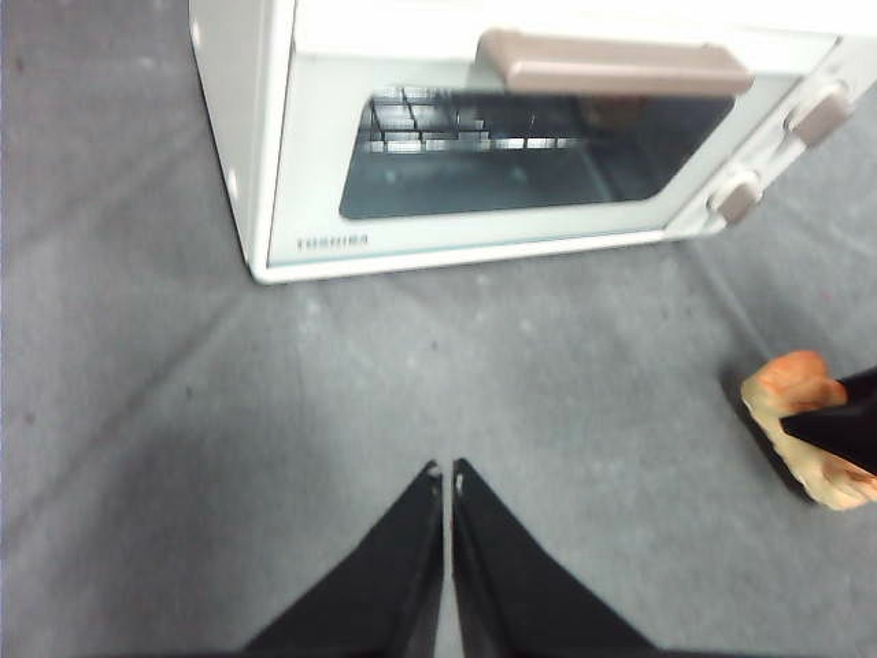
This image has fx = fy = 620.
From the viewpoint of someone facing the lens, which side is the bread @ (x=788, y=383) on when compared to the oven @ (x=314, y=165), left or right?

left

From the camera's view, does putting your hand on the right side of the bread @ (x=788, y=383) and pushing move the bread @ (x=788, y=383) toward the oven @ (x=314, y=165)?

yes

